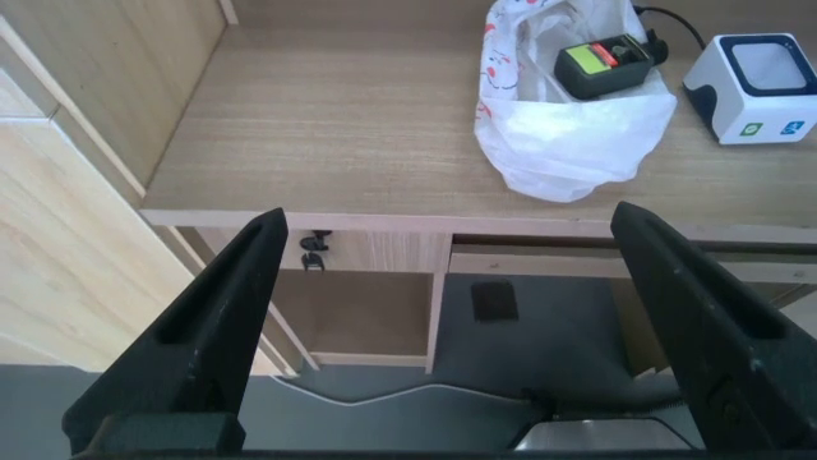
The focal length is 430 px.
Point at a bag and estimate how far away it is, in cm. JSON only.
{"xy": [568, 109], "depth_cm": 36.8}
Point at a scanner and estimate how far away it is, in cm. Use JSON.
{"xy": [756, 83], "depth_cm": 44.4}
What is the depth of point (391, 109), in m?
0.502
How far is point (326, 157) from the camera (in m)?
0.458
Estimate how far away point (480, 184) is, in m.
0.439
